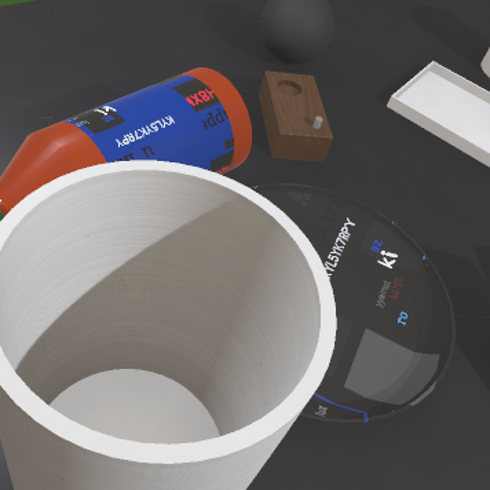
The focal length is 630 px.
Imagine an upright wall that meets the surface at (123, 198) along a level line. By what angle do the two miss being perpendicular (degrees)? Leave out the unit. 89
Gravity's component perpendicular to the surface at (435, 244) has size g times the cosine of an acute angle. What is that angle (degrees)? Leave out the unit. 0
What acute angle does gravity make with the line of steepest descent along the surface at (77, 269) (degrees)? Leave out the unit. 2
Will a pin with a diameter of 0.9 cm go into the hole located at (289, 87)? Yes.
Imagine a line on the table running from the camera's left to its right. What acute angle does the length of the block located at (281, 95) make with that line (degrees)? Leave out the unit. 83
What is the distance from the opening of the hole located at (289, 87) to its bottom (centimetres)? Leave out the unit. 0.4
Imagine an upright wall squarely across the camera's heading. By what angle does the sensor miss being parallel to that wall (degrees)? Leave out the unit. 48
